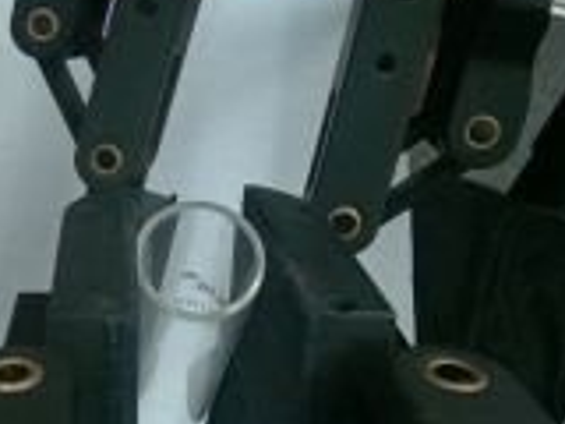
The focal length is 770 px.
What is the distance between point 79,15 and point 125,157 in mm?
23

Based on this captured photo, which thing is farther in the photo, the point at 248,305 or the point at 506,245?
the point at 506,245

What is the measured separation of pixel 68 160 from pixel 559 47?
1.266 meters

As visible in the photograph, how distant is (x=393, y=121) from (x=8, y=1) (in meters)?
0.239

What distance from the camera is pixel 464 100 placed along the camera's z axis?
0.374ft

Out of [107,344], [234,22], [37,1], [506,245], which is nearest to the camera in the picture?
[107,344]

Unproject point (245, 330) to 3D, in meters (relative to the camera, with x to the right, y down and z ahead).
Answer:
(-0.005, 0.015, 0.098)

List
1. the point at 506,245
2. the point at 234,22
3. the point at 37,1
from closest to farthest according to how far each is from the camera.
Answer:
the point at 37,1 → the point at 234,22 → the point at 506,245

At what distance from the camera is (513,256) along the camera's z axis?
1.463 ft

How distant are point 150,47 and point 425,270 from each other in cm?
33.3

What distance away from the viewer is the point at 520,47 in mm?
114

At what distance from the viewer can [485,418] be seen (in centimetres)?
6.9

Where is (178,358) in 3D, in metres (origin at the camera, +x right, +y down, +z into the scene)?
(-0.013, 0.019, 0.097)

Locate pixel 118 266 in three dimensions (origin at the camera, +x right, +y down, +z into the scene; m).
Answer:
(-0.018, 0.006, 0.084)

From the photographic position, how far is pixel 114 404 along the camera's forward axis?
77 mm

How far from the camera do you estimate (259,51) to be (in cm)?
33.1

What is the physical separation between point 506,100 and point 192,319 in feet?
0.182

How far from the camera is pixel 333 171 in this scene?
0.119 meters

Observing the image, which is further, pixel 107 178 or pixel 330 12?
pixel 330 12

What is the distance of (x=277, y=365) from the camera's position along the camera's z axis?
0.086 metres

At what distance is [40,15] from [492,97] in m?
0.066

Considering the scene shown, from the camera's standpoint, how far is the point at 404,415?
0.071m

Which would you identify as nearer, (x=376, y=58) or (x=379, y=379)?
(x=379, y=379)
